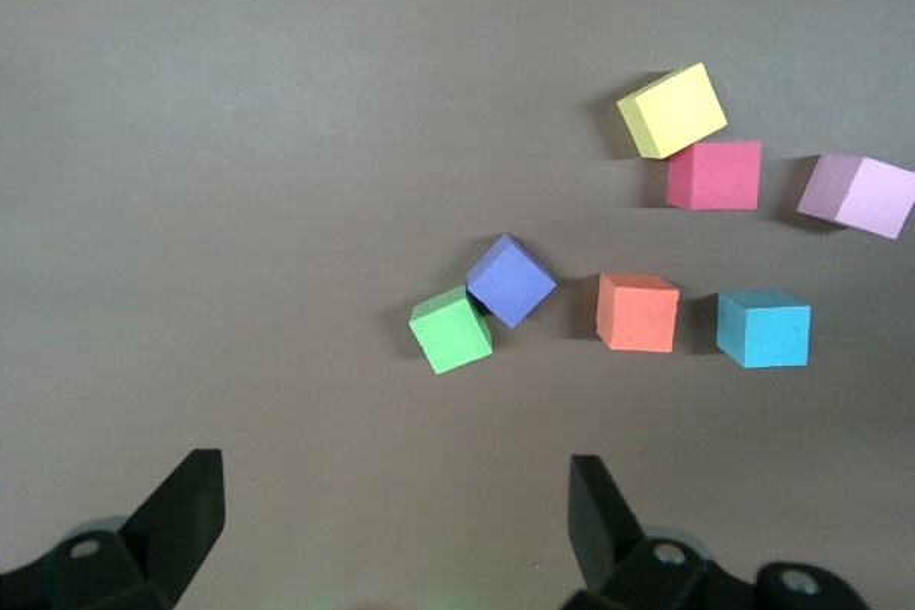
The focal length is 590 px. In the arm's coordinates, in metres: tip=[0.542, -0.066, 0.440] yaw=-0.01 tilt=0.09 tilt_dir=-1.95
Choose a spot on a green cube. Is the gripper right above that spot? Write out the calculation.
Green cube: pixel (451, 331)
Spot straight below the gripper: (438, 250)
Offset right in the picture ≈ 0.013 m
Offset up in the picture ≈ -0.069 m
Picture right, in the arm's axes = (cos(yaw), sin(yaw)) = (cos(-0.01), sin(-0.01)) = (1.000, -0.010)
Picture up, in the arm's axes = (-sin(yaw), cos(yaw)) = (0.010, 1.000)
Move = offset right × picture right + offset up × picture up = 0.013 × (1.000, -0.010) + (-0.069) × (0.010, 1.000) = (0.012, -0.069) m
Target = tip + move = (0.542, -0.066) + (0.012, -0.069) = (0.554, -0.135) m
Length of the move = √(0.012² + (-0.069)²) = 0.070 m
Lined up (within 0.02 m)? 0.070 ≥ 0.02, so no
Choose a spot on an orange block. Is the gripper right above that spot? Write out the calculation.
Orange block: pixel (636, 302)
Spot straight below the gripper: (438, 250)
Offset right in the picture ≈ 0.186 m
Offset up in the picture ≈ -0.043 m
Picture right, in the arm's axes = (cos(yaw), sin(yaw)) = (cos(-0.01), sin(-0.01)) = (1.000, -0.010)
Picture up, in the arm's axes = (-sin(yaw), cos(yaw)) = (0.010, 1.000)
Move = offset right × picture right + offset up × picture up = 0.186 × (1.000, -0.010) + (-0.043) × (0.010, 1.000) = (0.186, -0.045) m
Target = tip + move = (0.542, -0.066) + (0.186, -0.045) = (0.728, -0.111) m
Length of the move = √(0.186² + (-0.045)²) = 0.191 m
Lined up (within 0.02 m)? 0.191 ≥ 0.02, so no
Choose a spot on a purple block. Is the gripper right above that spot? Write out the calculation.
Purple block: pixel (506, 279)
Spot straight below the gripper: (438, 250)
Offset right in the picture ≈ 0.064 m
Offset up in the picture ≈ -0.019 m
Picture right, in the arm's axes = (cos(yaw), sin(yaw)) = (cos(-0.01), sin(-0.01)) = (1.000, -0.010)
Picture up, in the arm's axes = (-sin(yaw), cos(yaw)) = (0.010, 1.000)
Move = offset right × picture right + offset up × picture up = 0.064 × (1.000, -0.010) + (-0.019) × (0.010, 1.000) = (0.064, -0.020) m
Target = tip + move = (0.542, -0.066) + (0.064, -0.020) = (0.606, -0.086) m
Length of the move = √(0.064² + (-0.020)²) = 0.067 m
Lined up (within 0.02 m)? 0.067 ≥ 0.02, so no
